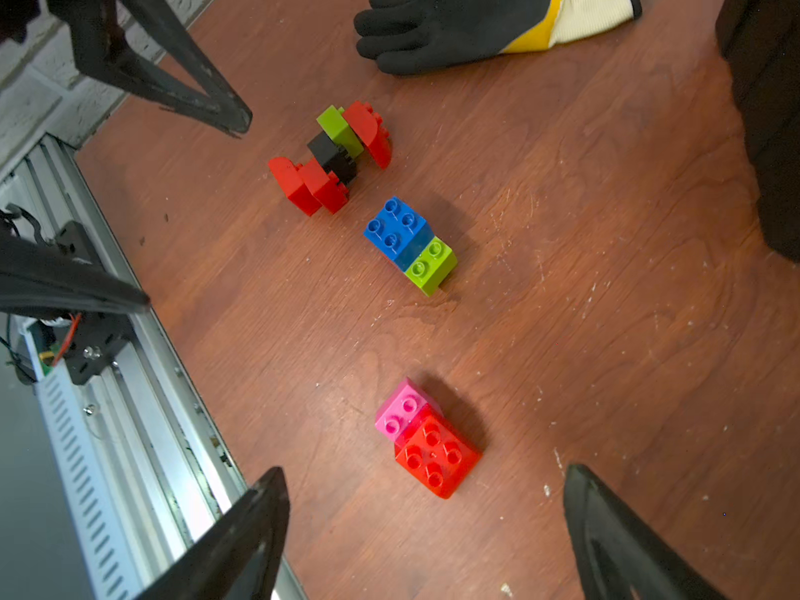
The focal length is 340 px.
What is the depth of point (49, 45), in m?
0.458
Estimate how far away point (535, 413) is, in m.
0.213
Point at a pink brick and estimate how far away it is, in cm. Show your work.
Position in the image: (407, 401)
Edge pixels: (388, 437), (425, 393)
Span in the image = sqrt((425 - 388)^2 + (437 - 393)^2) = 57 px
Real span ≈ 3.4 cm
Depth = focal length * real span / span in the image = 340 * 3.4 / 57 = 20.3 cm
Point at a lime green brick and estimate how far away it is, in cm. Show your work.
Position in the image: (431, 267)
Edge pixels: (417, 285), (448, 246)
Span in the image = sqrt((448 - 417)^2 + (285 - 246)^2) = 50 px
Real span ≈ 3.1 cm
Depth = focal length * real span / span in the image = 340 * 3.1 / 50 = 21.1 cm
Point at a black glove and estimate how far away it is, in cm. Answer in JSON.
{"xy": [421, 36], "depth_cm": 29.9}
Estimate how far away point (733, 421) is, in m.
0.187
